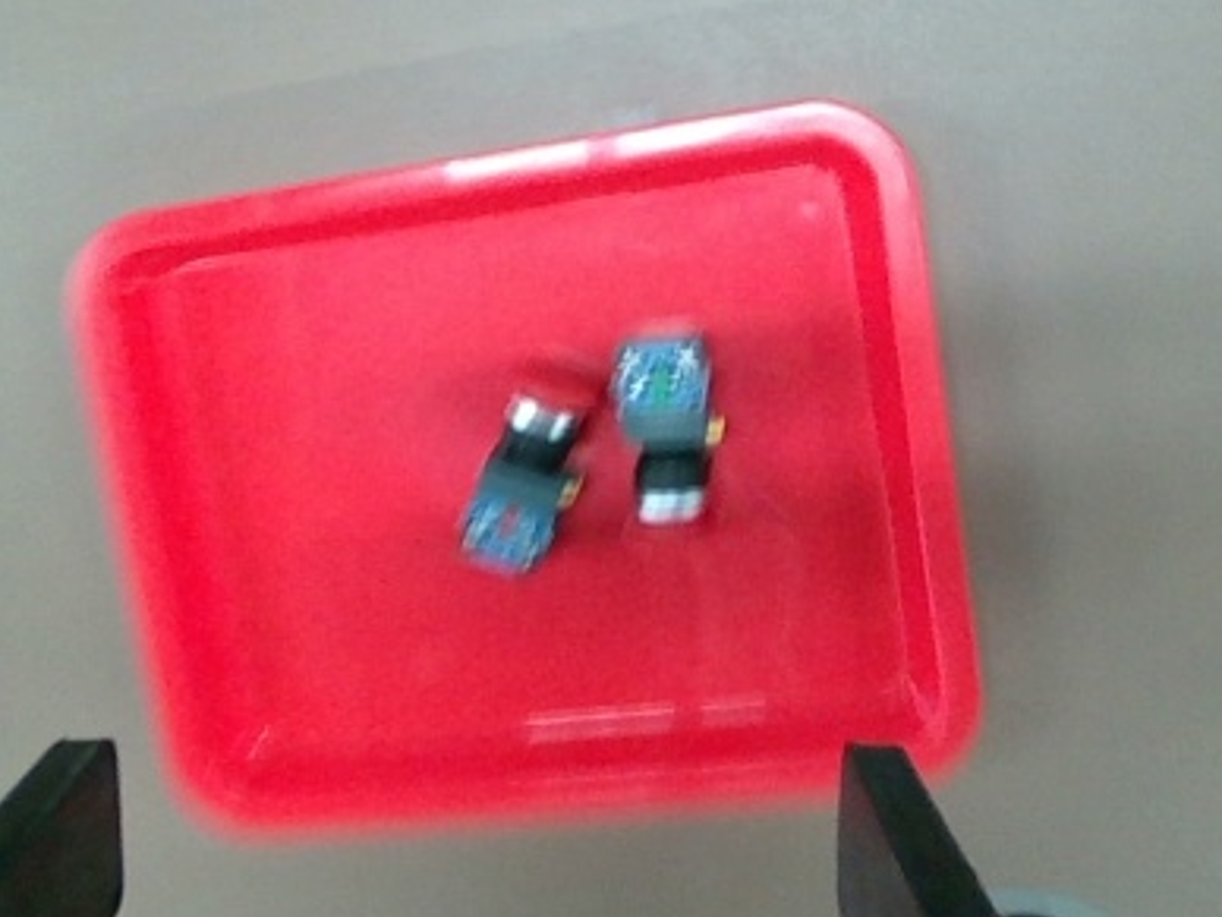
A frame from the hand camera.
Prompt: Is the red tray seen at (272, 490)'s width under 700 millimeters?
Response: yes

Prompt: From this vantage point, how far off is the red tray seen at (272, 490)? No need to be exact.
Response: ~0.51 meters

